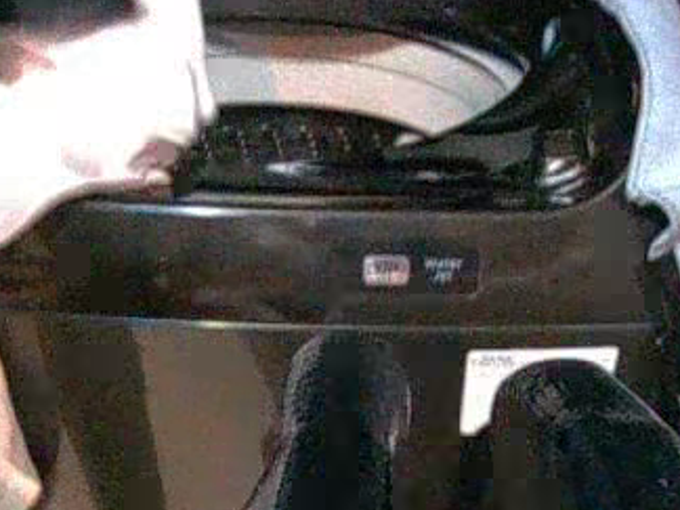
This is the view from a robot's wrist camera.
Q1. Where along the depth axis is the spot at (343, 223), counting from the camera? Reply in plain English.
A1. About 0.35 metres from the camera.

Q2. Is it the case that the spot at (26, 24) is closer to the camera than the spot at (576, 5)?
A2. Yes.

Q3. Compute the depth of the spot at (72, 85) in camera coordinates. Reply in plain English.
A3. The depth is 0.38 metres.

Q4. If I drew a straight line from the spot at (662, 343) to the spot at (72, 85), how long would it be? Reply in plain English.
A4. Somewhere around 0.28 metres.

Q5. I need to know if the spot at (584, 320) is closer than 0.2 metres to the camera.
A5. No.

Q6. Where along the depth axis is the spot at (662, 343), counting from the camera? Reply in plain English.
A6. It's about 0.36 metres away.

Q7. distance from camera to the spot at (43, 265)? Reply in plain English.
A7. It's roughly 0.37 metres from the lens.

